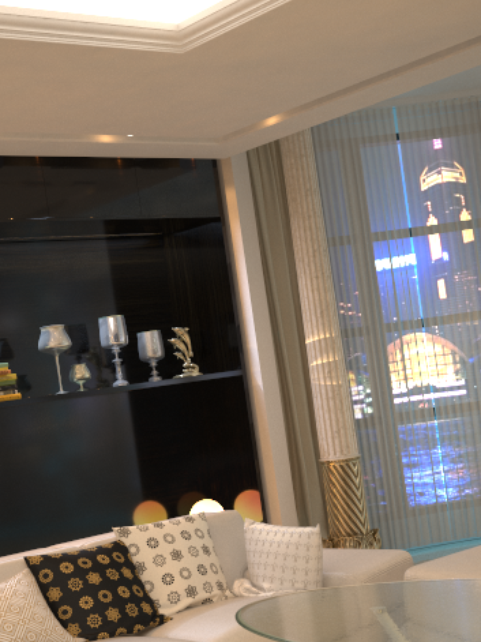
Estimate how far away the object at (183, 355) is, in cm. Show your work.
Opposite edges: (180, 326), (188, 376)
Actual span ≈ 29.6 cm
Span in pixels = √((188 − 180)² + (376 − 326)²) = 51 px
Focal length ≈ 1210 px
Depth = focal length × actual span ÷ span in pixels = 1210 × 29.6 ÷ 51 = 702.3 cm
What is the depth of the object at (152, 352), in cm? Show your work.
Opposite edges: (147, 331), (157, 380)
Actual span ≈ 30.2 cm
Span in pixels = √((157 − 147)² + (380 − 331)²) = 50 px
Depth = focal length × actual span ÷ span in pixels = 1210 × 30.2 ÷ 50 = 730.8 cm
